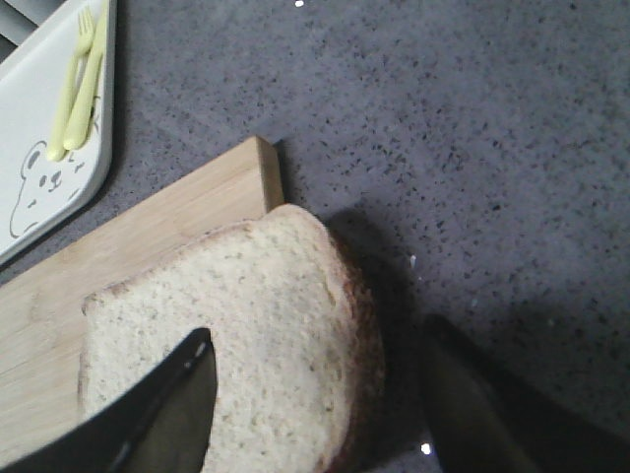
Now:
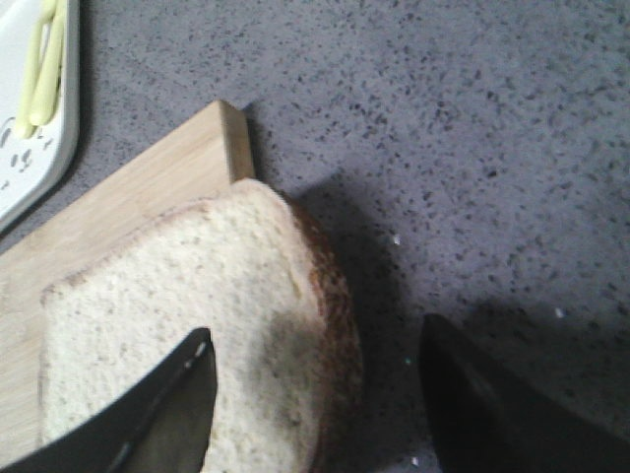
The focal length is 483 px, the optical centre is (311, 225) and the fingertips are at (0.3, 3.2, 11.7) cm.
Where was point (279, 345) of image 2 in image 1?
[315, 344]
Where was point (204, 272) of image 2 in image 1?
[246, 282]
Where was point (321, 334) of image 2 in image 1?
[353, 334]
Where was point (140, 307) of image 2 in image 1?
[184, 313]
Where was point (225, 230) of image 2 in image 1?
[267, 246]
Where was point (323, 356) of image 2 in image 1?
[355, 352]
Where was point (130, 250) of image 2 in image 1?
[175, 263]
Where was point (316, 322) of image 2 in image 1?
[349, 324]
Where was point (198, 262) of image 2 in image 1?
[241, 274]
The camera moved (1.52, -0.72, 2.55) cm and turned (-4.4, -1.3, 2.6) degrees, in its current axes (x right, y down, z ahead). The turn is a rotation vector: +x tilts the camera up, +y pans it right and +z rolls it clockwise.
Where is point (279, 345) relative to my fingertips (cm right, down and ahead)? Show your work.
Match in image 1: (315, 344)
Lens distortion: small
With the camera's turn undone = (315, 344) rotated by (4.4, 1.3, -2.6) degrees = (330, 305)
Shift in x = 330 - 279 = 51 px
Pixels from centre = 330 - 311 = 19 px
Depth = (focal length * move right - pixels from centre * move ahead) / shift = (483 * 1.52 - 19 * 2.55) / 51 = (734.16 - 48.45) / 51 = 685.71 / 51 = 13.4 cm
Right of the camera = (x - centre x) * depth / focal length = (279 - 311) * 13.4 / 483 = -0.9 cm
Down from the camera = (y - centre y) * depth / focal length = (345 - 225) * 13.4 / 483 = 3.3 cm
From the fingertips = (right, down, depth) - fingertips = (-0.9, 3.3, 13.4) - (0.3, 3.2, 11.7) = (-1.2, 0.1, 1.7) cm
Between the fingers? no
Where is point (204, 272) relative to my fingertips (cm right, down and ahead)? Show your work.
Match in image 1: (246, 282)
Lens distortion: small
With the camera's turn undone = (246, 282) rotated by (4.4, 1.3, -2.6) degrees = (259, 247)
Shift in x = 259 - 204 = 55 px
Pixels from centre = 259 - 311 = -52 px
Depth = (focal length * move right - pixels from centre * move ahead) / shift = (483 * 1.52 - (-52) * 2.55) / 55 = (734.16 - (-132.6)) / 55 = 866.76 / 55 = 15.8 cm
Right of the camera = (x - centre x) * depth / focal length = (204 - 311) * 15.8 / 483 = -3.5 cm
Down from the camera = (y - centre y) * depth / focal length = (272 - 225) * 15.8 / 483 = 1.5 cm
From the fingertips = (right, down, depth) - fingertips = (-3.5, 1.5, 15.8) - (0.3, 3.2, 11.7) = (-3.8, -1.7, 4.1) cm
Between the fingers? no
